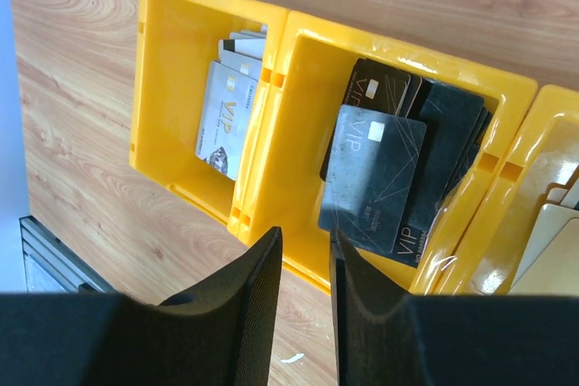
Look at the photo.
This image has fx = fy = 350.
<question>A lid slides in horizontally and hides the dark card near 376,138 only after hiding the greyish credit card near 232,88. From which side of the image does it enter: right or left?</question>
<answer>left</answer>
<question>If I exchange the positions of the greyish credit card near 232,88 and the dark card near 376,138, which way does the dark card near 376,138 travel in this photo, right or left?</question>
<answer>left</answer>
